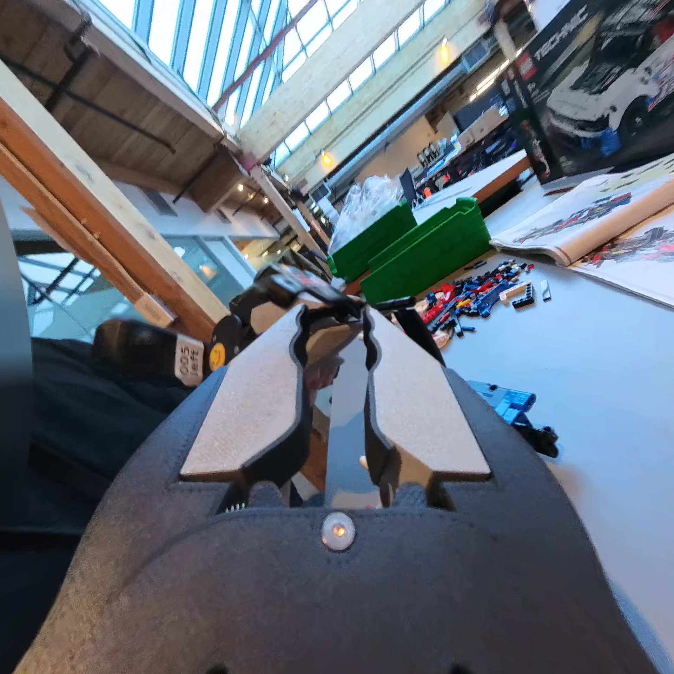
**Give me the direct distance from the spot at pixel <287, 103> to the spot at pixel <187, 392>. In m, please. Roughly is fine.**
5.85 m

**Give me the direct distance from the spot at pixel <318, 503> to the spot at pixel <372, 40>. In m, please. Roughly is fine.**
6.35 m

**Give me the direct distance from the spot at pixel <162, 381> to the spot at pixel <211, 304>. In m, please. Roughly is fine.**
0.93 m

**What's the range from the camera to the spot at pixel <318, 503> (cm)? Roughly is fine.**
33 cm

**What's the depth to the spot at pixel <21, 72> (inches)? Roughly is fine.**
86 in

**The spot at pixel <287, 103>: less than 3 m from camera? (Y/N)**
N

